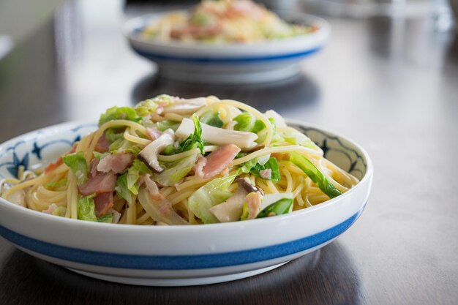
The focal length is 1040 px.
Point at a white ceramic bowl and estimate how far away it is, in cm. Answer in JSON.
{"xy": [230, 54], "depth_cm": 108.3}
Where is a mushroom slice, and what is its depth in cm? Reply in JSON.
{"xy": [218, 134], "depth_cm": 69.2}
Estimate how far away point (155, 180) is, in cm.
67.8
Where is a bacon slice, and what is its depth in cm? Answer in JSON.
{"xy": [219, 160], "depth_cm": 67.6}
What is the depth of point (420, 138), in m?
0.927
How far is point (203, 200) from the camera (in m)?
0.658
